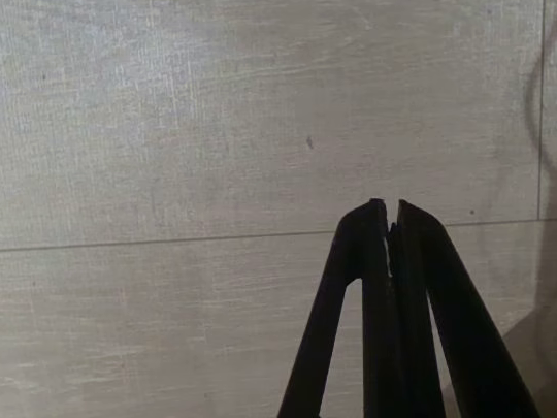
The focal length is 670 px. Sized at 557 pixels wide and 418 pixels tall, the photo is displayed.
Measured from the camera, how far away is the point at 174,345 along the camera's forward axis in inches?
20.23

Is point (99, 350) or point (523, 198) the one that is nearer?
point (523, 198)

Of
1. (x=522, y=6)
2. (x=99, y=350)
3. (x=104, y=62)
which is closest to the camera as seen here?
(x=522, y=6)

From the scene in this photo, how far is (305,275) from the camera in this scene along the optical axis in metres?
0.491

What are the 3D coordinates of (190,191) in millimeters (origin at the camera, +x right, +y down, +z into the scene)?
(-61, -12, 484)

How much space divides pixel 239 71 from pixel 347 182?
104 millimetres

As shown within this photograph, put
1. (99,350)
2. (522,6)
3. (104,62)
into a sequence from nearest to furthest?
(522,6)
(104,62)
(99,350)

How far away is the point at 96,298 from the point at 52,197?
0.081 m

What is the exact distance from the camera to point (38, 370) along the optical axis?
0.530 metres

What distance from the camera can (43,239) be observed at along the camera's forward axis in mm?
503

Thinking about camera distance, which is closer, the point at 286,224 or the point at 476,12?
the point at 476,12

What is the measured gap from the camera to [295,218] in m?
0.481

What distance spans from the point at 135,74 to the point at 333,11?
13.9 cm

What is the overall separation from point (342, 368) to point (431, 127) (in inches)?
7.53

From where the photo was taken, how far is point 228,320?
505 millimetres

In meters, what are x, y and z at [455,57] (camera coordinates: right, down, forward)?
(0.119, -0.101, 0.445)

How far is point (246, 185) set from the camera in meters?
0.479

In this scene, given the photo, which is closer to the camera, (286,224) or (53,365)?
(286,224)

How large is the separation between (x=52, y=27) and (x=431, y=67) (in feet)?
0.832

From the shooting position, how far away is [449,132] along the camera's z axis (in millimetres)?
457

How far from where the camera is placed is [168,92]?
46.9cm

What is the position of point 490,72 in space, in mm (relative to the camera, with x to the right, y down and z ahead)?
(143, -91, 446)

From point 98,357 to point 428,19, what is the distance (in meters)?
0.346
